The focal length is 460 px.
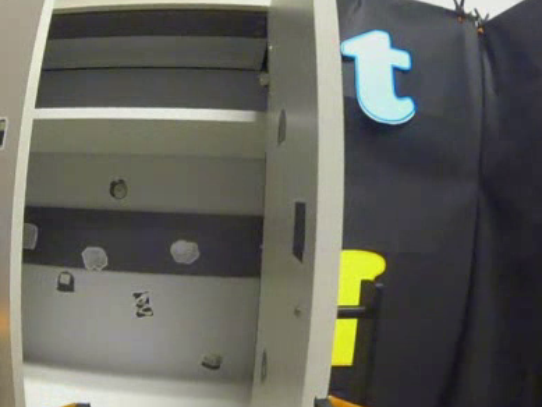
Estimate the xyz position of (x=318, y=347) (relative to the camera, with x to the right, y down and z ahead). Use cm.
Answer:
(2.8, 8.9, 23.3)

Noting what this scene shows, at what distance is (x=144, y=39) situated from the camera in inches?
23.49

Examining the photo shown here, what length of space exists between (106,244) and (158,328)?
0.186m

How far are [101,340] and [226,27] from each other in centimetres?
60.8

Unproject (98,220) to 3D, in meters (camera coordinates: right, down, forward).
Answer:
(-0.292, 0.034, 0.715)

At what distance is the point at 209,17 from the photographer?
53.1cm

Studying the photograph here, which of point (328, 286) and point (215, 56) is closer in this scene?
point (328, 286)

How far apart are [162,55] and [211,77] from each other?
0.114m

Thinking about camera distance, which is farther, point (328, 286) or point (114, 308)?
point (114, 308)

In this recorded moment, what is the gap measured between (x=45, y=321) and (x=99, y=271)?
0.490 feet

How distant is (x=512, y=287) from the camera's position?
2.854 feet

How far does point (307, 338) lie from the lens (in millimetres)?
239

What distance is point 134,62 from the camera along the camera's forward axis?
692 millimetres

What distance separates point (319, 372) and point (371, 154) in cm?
77.9

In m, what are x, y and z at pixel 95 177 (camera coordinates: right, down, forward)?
(-0.299, -0.051, 0.720)

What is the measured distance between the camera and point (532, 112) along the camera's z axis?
0.869m

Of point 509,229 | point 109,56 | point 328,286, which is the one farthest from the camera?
point 509,229

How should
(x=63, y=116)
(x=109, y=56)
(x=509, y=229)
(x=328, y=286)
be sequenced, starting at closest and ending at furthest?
(x=328, y=286)
(x=63, y=116)
(x=109, y=56)
(x=509, y=229)

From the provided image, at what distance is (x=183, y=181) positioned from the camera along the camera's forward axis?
74.0cm

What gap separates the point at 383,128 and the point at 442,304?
0.467m

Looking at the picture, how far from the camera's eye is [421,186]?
3.175ft

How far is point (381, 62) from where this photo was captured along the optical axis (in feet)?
3.196
